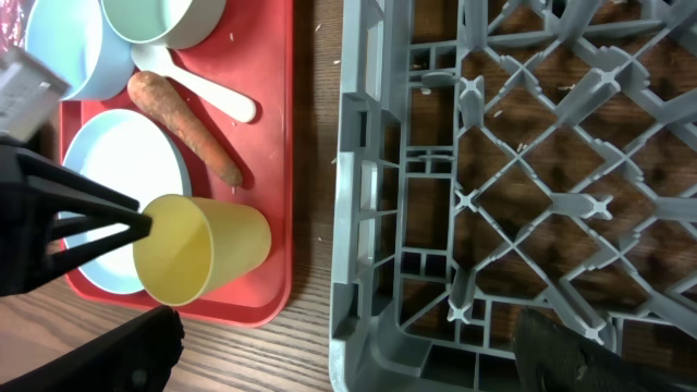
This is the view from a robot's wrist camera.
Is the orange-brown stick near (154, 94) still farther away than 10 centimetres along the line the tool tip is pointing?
yes

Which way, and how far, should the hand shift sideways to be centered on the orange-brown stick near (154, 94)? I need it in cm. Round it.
Roughly 17 centimetres to the left.

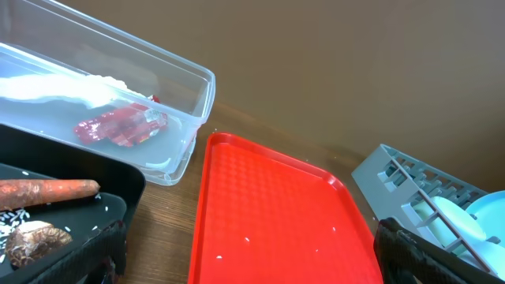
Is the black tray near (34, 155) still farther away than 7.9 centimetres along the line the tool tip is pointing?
yes

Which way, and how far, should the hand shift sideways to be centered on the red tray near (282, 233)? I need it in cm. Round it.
Roughly 4 centimetres to the right.

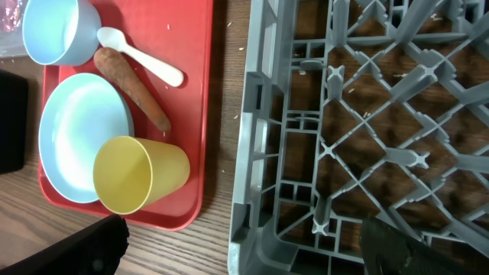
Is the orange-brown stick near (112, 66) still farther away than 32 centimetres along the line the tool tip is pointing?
no

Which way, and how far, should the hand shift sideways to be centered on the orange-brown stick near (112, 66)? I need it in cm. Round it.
Roughly 17 centimetres to the left.

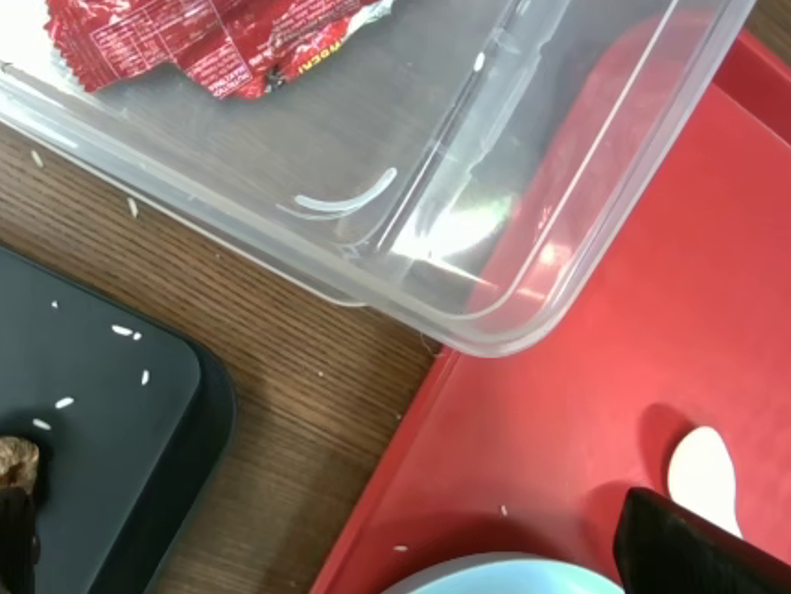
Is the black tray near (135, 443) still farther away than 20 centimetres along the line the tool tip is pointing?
no

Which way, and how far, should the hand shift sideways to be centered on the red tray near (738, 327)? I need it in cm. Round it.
Roughly 19 centimetres to the right.

